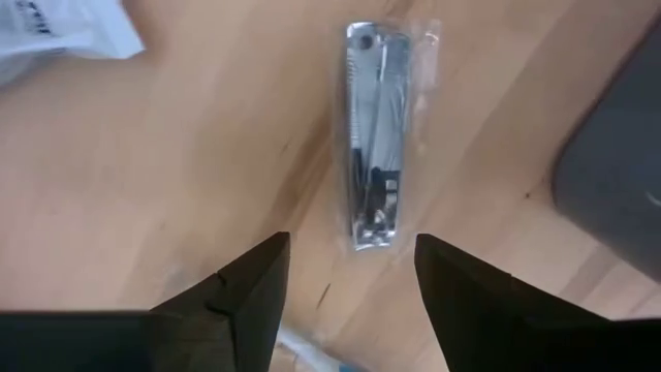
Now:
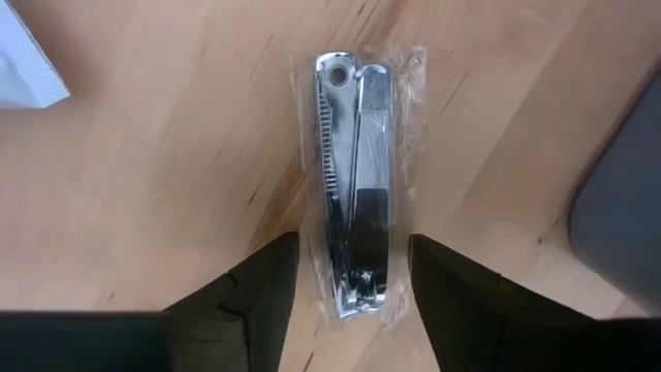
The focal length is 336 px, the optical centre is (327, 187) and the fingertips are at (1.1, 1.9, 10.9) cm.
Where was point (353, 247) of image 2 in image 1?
[369, 194]
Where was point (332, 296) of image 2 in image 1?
[349, 231]
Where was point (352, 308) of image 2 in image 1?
[367, 242]
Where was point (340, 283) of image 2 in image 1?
[357, 221]
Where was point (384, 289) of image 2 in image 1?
[394, 227]
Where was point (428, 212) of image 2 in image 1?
[433, 167]
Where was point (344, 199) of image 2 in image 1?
[364, 154]
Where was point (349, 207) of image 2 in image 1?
[367, 161]
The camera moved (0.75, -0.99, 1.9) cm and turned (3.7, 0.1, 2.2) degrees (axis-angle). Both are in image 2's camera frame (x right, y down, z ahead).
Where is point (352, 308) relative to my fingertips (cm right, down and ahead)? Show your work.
In image 1: (367, 242)
Lens distortion: small
Corrected for the turn = (367, 242) rotated by (-3.7, -0.1, -2.2) degrees = (369, 263)
Disparity in y = 263 - 308 = -45 px
Pixels from centre = 263 - 187 = 76 px
Depth = (focal length * move down - pixels from centre * move ahead) / disparity = (336 * (-0.99) - 76 * 1.9) / (-45) = (-332.64 - 144.4) / (-45) = -477.04 / (-45) = 10.6 cm
Right of the camera = (x - centre x) * depth / focal length = (352 - 327) * 10.6 / 336 = 0.8 cm
Down from the camera = (y - centre y) * depth / focal length = (308 - 187) * 10.6 / 336 = 3.8 cm
Offset = (right, down, depth) - fingertips = (0.8, 3.8, 10.6) - (1.1, 1.9, 10.9) = (-0.3, 1.9, -0.3) cm
If I closed now, would that point be between the fingertips? maybe
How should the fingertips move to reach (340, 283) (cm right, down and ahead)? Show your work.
In image 1: (357, 221)
Lens distortion: small
Corrected for the turn = (357, 221) rotated by (-3.7, -0.1, -2.2) degrees = (358, 242)
Disparity in y = 242 - 283 = -41 px
Pixels from centre = 242 - 187 = 55 px
Depth = (focal length * move down - pixels from centre * move ahead) / disparity = (336 * (-0.99) - 55 * 1.9) / (-41) = (-332.64 - 104.5) / (-41) = -437.14 / (-41) = 10.7 cm
Right of the camera = (x - centre x) * depth / focal length = (340 - 327) * 10.7 / 336 = 0.4 cm
Down from the camera = (y - centre y) * depth / focal length = (283 - 187) * 10.7 / 336 = 3.1 cm
Offset = (right, down, depth) - fingertips = (0.4, 3.1, 10.7) - (1.1, 1.9, 10.9) = (-0.7, 1.2, -0.2) cm
If I closed now, would that point be between the fingertips? maybe
